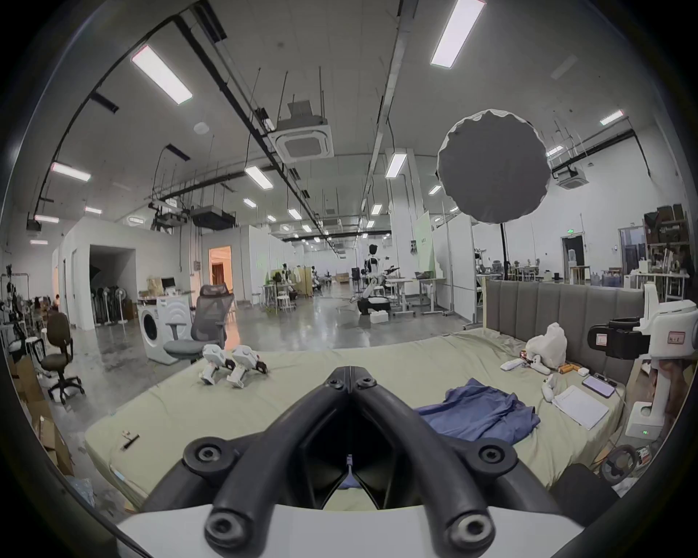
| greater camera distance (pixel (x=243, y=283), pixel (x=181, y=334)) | pixel (x=243, y=283) |
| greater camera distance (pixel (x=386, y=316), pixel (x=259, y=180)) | pixel (x=259, y=180) |
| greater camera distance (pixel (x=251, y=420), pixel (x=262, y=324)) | pixel (x=262, y=324) |
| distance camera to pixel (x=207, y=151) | 4.52 metres |
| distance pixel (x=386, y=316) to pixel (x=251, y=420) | 3.34 metres |
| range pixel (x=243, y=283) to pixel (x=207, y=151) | 4.63 metres |
